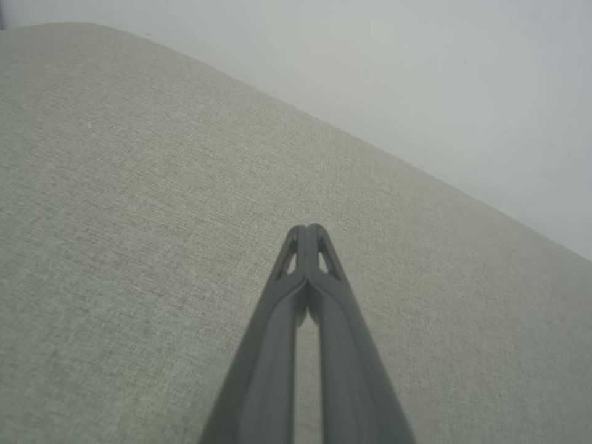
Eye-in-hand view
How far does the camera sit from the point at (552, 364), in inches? Around 10.1 in.
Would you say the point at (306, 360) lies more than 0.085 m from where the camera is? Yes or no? Yes
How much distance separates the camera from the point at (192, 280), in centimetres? Close to 19.5 cm.
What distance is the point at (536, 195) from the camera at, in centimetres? I'd estimate 65.2 cm.
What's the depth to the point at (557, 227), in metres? It's about 0.693 m away.
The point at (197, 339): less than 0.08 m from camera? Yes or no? No
